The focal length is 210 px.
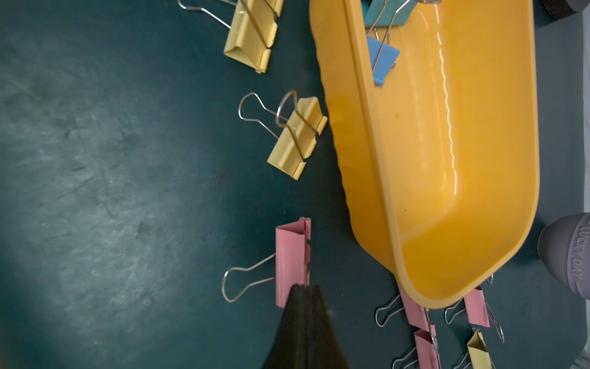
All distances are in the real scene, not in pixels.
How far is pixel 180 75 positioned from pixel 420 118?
8.30 inches

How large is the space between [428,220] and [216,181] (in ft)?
0.703

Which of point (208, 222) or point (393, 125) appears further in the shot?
point (393, 125)

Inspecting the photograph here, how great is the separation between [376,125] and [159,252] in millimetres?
149

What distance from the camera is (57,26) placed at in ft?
0.354

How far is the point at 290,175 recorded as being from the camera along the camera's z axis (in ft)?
0.526

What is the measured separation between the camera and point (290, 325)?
0.236 feet

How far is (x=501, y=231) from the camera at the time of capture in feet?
0.624

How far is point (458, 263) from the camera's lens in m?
0.174

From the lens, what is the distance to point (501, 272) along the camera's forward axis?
294 mm

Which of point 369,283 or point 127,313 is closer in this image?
point 127,313

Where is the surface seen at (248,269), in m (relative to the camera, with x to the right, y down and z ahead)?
(-0.039, 0.062, 0.154)

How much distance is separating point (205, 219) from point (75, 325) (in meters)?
0.085

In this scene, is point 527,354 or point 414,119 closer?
point 414,119

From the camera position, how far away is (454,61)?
0.692ft

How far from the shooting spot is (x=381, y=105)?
0.620ft

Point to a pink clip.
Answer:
(291, 255)

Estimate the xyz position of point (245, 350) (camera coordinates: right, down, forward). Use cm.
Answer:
(-4.2, 12.0, 15.7)
